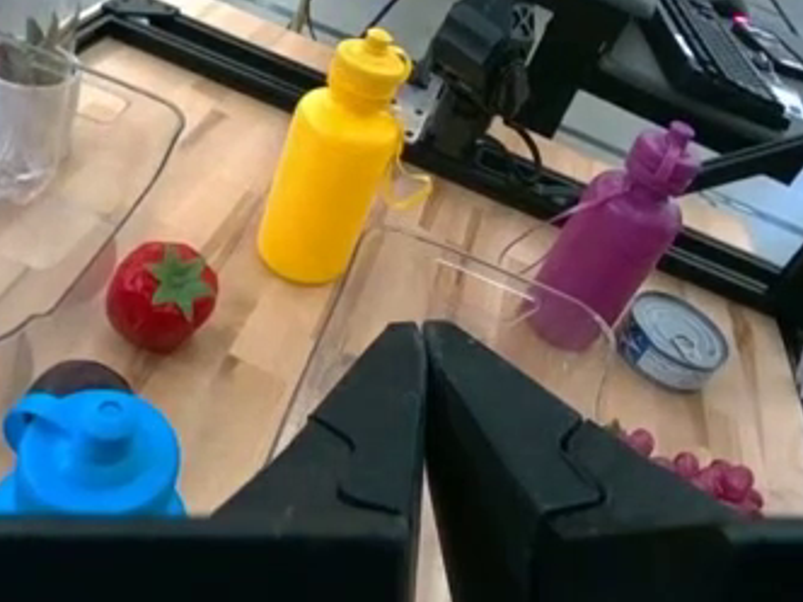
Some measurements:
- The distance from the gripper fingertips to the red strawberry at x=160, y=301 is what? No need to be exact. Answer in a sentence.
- The separation between the fingertips and the red strawberry at x=160, y=301 measures 15 inches.
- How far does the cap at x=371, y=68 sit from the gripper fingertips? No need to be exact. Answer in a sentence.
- The gap from the gripper tips to the cap at x=371, y=68 is around 16 inches.
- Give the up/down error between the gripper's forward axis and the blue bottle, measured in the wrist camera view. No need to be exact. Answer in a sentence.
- The TCP, moving up or down in the tool frame to center on the blue bottle, needs to go 3 inches down.
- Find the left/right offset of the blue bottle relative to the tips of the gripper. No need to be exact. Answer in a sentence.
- The left-right offset of the blue bottle with respect to the end effector is 3 inches left.
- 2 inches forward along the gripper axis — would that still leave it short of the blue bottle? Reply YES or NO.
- YES
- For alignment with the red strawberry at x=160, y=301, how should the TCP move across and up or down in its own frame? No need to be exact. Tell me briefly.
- Shift 5 inches left and 6 inches down.
